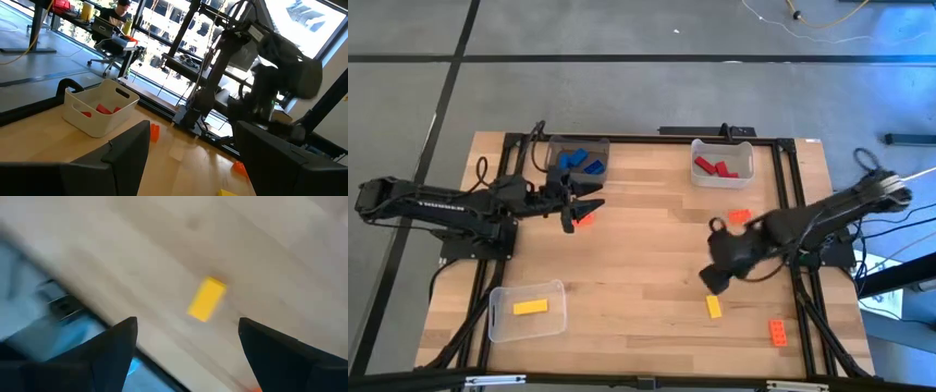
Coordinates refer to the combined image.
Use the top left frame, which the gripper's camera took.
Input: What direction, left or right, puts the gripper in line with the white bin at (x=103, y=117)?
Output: left
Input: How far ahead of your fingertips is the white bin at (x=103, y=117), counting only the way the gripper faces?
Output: approximately 11.5 inches
